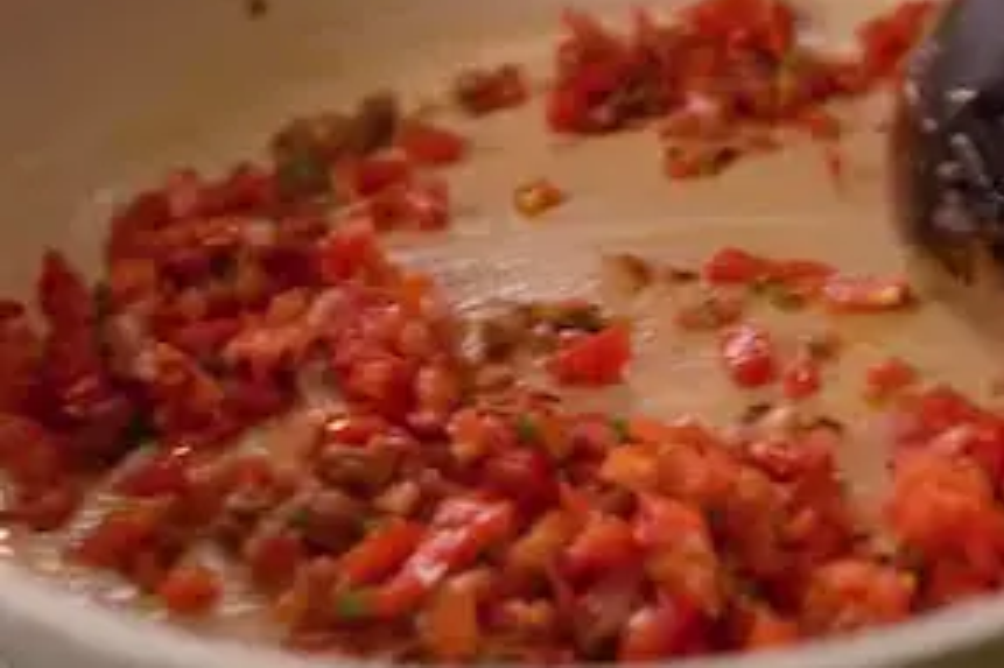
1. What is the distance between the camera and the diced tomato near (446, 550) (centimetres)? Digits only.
47.8
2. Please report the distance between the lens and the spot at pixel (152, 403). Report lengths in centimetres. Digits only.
51.6
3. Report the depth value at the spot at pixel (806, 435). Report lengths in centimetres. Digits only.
50.4
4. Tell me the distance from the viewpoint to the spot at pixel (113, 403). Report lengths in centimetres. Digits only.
51.3
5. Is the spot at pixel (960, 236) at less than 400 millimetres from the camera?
No.
